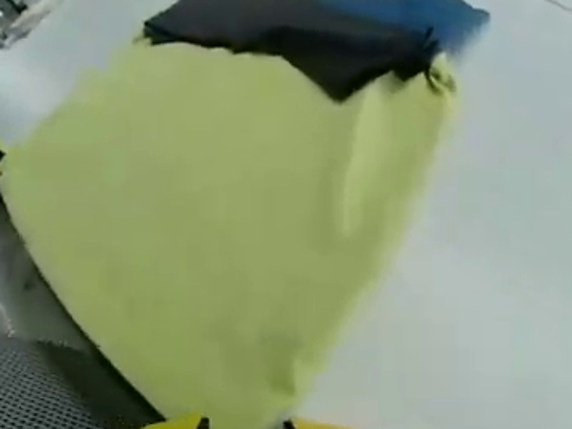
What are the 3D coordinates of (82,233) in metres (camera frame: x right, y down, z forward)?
(-0.127, 0.008, 0.188)

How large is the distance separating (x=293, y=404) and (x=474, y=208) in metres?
0.118

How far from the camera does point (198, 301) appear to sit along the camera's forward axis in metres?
0.145

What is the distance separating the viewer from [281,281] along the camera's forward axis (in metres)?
0.142

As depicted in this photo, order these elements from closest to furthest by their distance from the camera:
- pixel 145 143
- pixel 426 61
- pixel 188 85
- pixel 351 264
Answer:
pixel 351 264
pixel 426 61
pixel 145 143
pixel 188 85

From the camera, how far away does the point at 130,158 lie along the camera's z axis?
21.5 centimetres

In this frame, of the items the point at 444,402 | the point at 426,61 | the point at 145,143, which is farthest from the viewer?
the point at 145,143

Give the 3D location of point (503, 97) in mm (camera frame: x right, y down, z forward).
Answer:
(143, -82, 181)

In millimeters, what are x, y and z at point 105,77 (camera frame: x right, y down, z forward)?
(-187, -156, 311)

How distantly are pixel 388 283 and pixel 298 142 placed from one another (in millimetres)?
92

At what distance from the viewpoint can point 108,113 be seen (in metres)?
0.262

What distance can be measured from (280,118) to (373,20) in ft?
0.449

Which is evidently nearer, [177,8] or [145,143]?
[145,143]

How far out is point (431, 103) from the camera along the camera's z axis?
18.1 cm

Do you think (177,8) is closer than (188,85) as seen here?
No

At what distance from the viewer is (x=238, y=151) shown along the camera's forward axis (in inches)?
7.56

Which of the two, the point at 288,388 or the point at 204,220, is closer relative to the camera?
the point at 288,388

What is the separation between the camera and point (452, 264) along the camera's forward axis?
5.17 inches

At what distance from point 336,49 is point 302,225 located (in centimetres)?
14.1

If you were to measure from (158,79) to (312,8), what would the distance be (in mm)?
155

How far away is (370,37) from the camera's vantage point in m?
0.216

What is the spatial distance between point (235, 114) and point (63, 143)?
0.173 meters

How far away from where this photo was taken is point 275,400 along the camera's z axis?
0.115 meters
